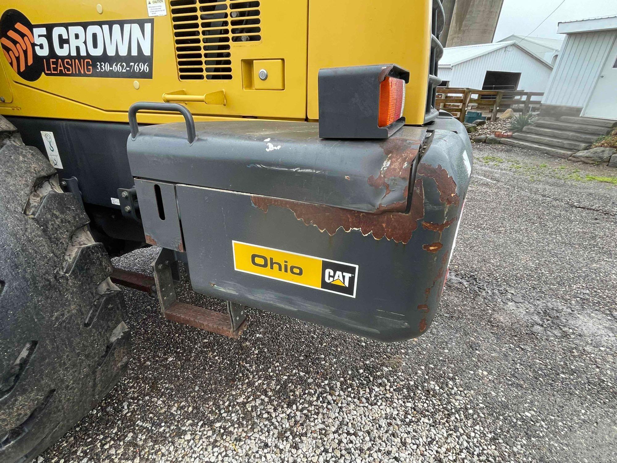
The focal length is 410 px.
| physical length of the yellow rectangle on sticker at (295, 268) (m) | 0.4 |
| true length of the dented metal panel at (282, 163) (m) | 0.9 |
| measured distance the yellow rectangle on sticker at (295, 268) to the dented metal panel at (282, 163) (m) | 0.3 |
